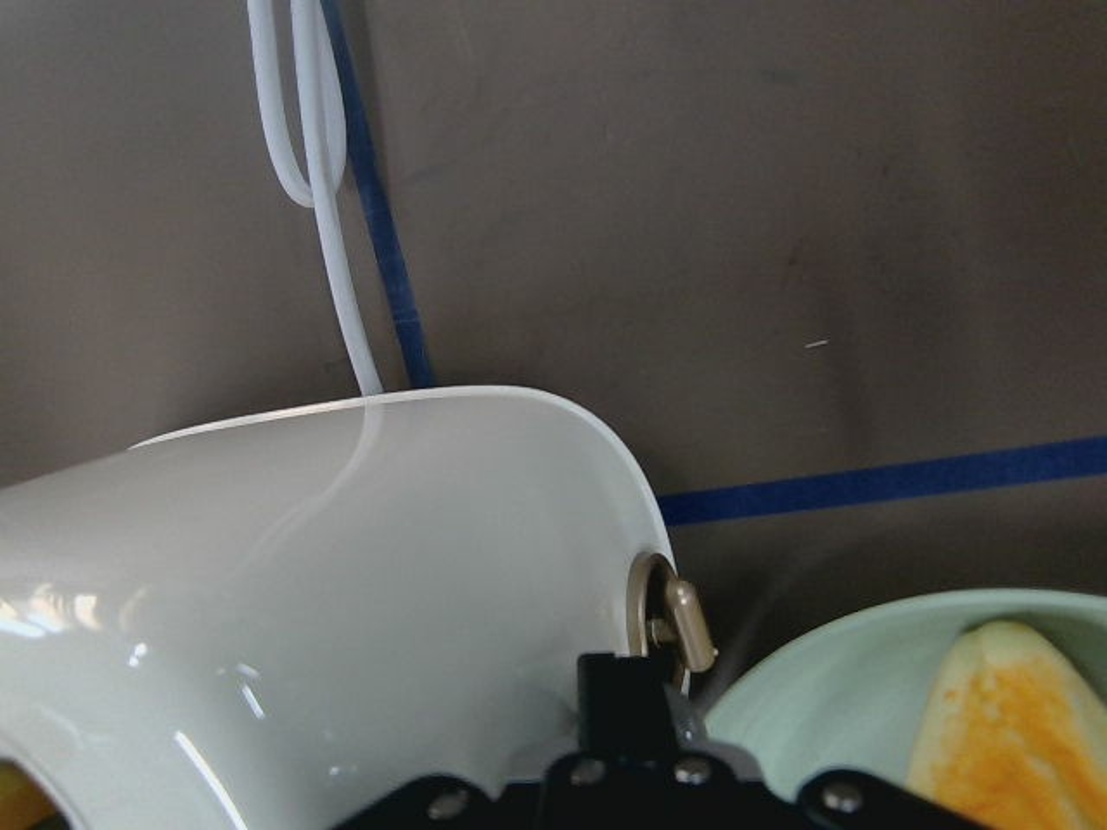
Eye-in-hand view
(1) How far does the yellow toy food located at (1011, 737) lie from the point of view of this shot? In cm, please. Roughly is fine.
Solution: 19
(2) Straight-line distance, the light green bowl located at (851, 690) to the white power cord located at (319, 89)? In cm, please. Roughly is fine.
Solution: 24
